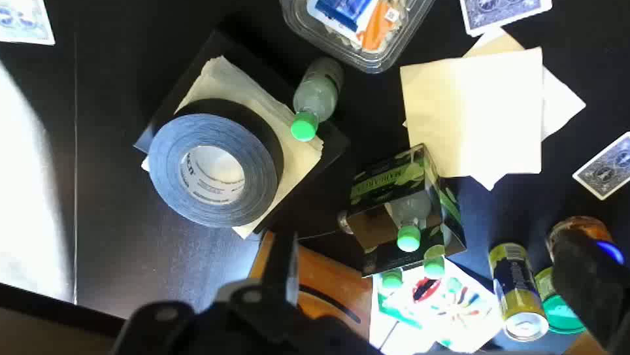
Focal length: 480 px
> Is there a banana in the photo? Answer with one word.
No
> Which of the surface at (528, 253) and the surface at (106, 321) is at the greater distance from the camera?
the surface at (106, 321)
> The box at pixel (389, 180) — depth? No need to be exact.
62 centimeters
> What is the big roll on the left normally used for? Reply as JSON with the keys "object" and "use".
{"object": "roll of tape", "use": "sticking, sealing or repairing things"}
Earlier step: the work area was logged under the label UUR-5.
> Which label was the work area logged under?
The work area was logged under the label UUR-5.
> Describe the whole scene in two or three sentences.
A dark tabletop seen from above holds a scattered mix of items, including a roll of tape, small bottles with green caps, napkins, playing cards and a can. A clear plastic container with packets in it sits at the top edge. Dark gripper parts are visible along the bottom of the view.
